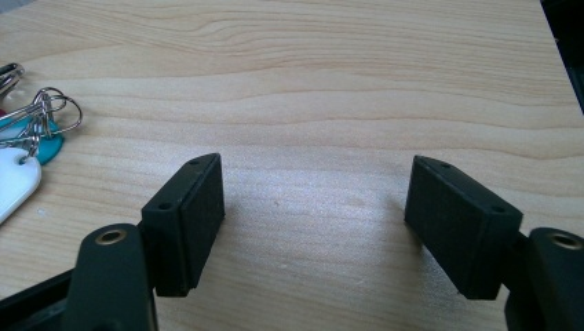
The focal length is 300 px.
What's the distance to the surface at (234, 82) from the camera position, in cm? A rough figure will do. It's roughly 14 centimetres from the lens.
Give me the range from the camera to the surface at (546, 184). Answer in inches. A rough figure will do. Depth: 4 inches.
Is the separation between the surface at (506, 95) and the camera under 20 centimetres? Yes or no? Yes
